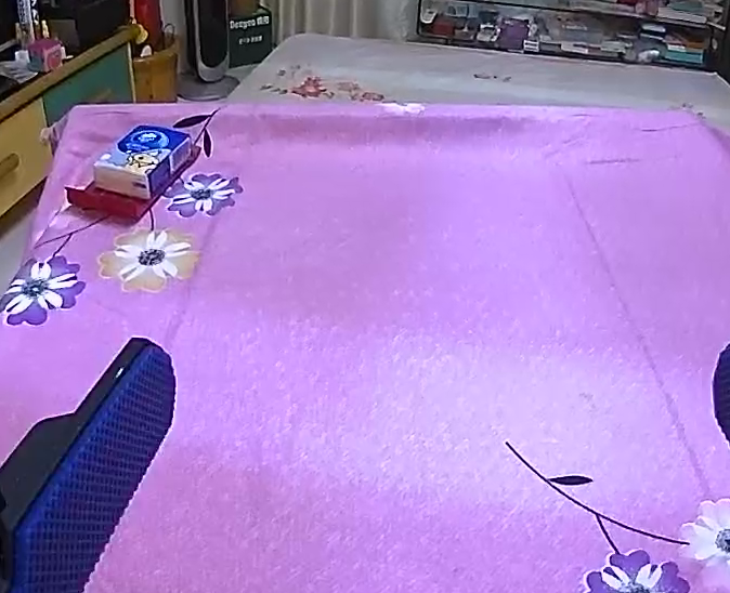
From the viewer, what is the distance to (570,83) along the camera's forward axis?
84.23 inches

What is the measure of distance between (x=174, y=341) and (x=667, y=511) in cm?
27.4

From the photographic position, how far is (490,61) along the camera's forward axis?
91.87 inches

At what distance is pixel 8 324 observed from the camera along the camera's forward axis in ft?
1.227

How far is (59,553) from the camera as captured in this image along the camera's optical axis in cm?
7.6

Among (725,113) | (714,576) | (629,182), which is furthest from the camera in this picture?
(725,113)

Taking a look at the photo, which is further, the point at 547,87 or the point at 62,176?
the point at 547,87

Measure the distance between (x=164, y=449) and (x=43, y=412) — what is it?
0.073 meters

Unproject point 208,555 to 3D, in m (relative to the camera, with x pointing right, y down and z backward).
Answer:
(-0.068, 0.114, -0.268)

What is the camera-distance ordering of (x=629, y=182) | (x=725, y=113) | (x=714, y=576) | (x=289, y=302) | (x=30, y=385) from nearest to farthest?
(x=714, y=576)
(x=30, y=385)
(x=289, y=302)
(x=629, y=182)
(x=725, y=113)

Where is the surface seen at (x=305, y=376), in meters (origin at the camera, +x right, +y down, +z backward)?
(-0.032, 0.043, -0.354)

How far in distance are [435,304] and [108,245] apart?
9.07 inches

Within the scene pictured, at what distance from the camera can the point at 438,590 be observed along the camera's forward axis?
25.7 centimetres

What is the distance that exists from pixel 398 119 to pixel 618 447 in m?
0.361

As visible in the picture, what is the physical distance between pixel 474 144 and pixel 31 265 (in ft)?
1.216

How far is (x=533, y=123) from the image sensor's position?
57.0 cm

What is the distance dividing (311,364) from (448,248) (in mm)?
139

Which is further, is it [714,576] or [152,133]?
[152,133]

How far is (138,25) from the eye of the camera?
214.4cm

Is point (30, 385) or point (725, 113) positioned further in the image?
point (725, 113)

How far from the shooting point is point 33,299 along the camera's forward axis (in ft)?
1.292

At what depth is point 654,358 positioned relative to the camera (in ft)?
1.173

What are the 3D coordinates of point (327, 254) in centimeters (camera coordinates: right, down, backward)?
(-2.5, -2.7, -43.9)
